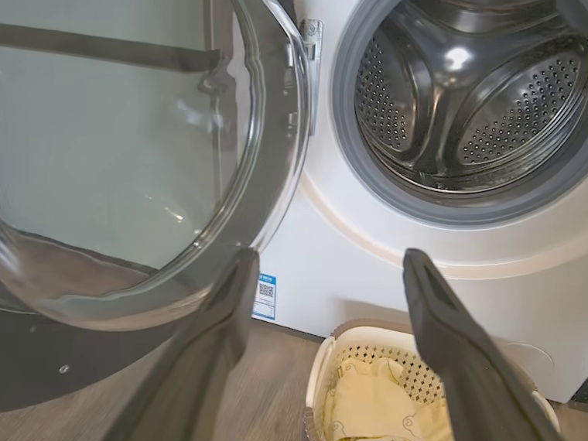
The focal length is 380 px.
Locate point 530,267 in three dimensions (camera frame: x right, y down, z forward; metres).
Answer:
(0.322, 0.065, 0.488)

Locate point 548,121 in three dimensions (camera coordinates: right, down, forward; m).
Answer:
(0.291, -0.112, 0.400)

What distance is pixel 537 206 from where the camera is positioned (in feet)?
1.493

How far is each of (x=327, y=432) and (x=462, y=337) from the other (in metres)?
0.478

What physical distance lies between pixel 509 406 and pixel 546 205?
492mm

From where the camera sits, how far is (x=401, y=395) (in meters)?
0.525

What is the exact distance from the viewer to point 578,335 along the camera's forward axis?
1.684ft

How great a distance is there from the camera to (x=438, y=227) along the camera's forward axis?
521mm

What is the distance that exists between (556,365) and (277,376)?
0.452 metres

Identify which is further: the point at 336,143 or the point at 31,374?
the point at 336,143

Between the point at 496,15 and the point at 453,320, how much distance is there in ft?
1.374

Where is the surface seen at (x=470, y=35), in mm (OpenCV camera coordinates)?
(193, -204, 390)

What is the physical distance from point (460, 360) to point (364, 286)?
0.546m

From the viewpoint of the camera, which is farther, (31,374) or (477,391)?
(31,374)

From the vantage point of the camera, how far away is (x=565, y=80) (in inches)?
14.59

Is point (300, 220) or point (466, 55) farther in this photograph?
point (300, 220)

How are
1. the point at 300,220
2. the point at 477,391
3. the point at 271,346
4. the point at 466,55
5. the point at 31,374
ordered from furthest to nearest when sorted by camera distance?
the point at 271,346
the point at 300,220
the point at 466,55
the point at 31,374
the point at 477,391

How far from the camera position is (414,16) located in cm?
39.9

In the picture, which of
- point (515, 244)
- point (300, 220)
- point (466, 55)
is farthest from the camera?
point (300, 220)

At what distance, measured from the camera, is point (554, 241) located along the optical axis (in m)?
0.467

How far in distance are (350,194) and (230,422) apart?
0.393 meters

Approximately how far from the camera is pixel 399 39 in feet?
1.369

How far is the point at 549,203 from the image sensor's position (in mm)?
449
